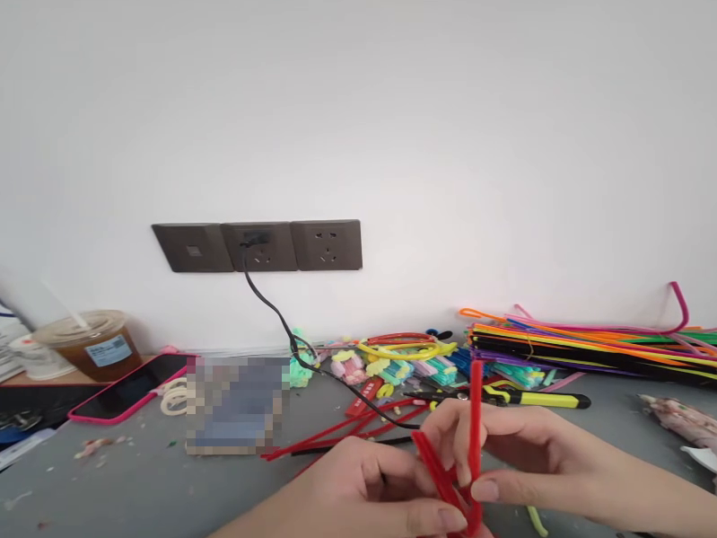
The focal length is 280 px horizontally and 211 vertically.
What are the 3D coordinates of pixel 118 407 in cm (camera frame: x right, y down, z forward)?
(-37.5, 28.6, 41.7)

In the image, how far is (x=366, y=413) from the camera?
29.5 cm

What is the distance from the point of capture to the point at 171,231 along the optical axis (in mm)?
356

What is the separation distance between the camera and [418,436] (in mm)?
160

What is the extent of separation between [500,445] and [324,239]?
1.011ft

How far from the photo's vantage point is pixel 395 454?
161mm

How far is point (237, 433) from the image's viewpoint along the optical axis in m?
0.277

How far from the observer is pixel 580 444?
14.5 cm

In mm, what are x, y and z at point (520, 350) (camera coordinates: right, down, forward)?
(189, 127, 312)

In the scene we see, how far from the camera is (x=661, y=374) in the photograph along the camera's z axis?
1.038ft

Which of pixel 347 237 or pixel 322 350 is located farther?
pixel 322 350

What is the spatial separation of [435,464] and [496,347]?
0.201 m

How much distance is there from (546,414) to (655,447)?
0.215 meters

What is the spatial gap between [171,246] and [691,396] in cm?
66.7

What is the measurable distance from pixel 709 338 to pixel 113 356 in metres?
0.820

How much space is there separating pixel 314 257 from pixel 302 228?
5.0cm

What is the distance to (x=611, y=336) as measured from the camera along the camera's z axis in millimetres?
368

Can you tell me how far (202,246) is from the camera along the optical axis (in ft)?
1.205

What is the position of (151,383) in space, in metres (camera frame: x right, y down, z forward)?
(-0.346, 0.253, 0.450)
